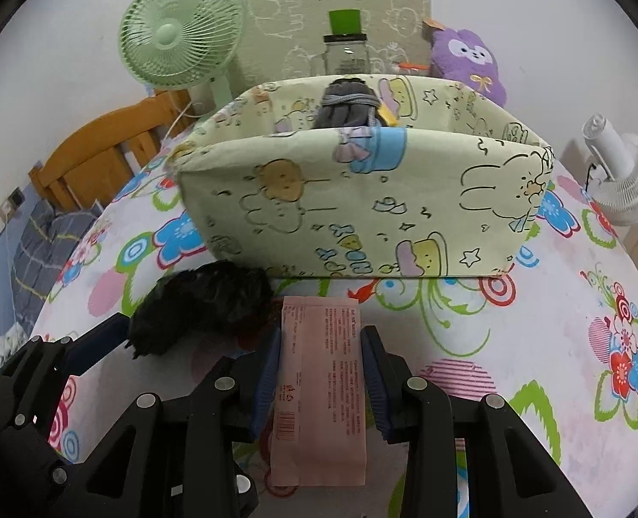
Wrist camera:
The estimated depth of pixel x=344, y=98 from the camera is 0.15 m.
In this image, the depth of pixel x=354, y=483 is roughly 0.08 m.
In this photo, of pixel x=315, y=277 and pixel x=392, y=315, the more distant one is pixel x=315, y=277.
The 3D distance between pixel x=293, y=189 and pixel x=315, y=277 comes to 0.07 m.
